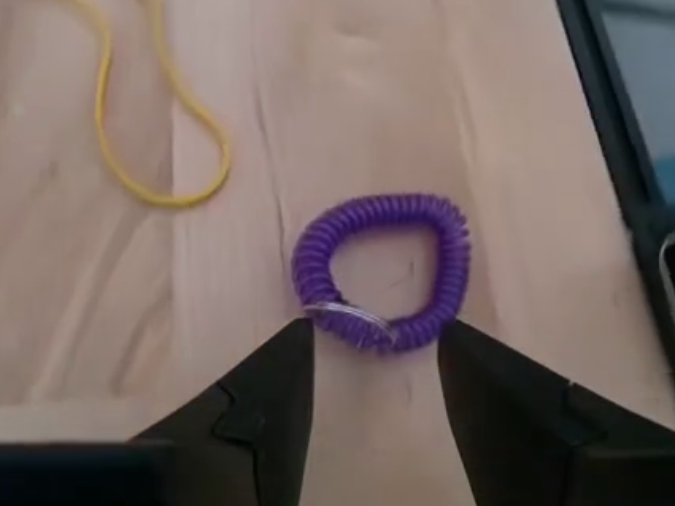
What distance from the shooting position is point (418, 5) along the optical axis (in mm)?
192

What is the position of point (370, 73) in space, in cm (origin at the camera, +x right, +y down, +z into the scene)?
(1.1, -6.1, 17.5)

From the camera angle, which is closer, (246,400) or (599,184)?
(246,400)

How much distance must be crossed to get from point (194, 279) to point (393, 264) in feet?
0.18

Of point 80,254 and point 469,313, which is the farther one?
point 469,313

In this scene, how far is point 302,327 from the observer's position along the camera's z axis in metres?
0.10

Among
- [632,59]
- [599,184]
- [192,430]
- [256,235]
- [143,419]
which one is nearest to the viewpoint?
[192,430]

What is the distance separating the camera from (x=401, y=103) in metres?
0.17

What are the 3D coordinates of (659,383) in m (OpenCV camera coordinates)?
(0.100, 0.040, 0.158)

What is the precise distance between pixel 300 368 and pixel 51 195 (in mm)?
92

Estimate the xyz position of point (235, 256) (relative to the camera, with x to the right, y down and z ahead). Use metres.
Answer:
(-0.028, 0.001, 0.141)

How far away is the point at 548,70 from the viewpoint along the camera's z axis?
196 millimetres

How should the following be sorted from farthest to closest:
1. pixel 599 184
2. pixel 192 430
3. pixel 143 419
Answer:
pixel 599 184 > pixel 143 419 > pixel 192 430

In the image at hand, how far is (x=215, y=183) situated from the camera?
14.5cm

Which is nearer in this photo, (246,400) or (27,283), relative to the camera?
(246,400)

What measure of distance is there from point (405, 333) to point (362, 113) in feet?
0.25

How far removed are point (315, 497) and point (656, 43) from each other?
0.758 feet

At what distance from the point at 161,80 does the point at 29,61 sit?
3.7 centimetres

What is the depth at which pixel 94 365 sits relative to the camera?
123mm

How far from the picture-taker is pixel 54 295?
12.6 centimetres

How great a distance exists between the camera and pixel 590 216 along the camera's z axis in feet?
0.57

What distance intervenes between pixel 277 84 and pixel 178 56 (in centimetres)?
3.1

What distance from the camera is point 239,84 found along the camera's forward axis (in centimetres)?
16.0
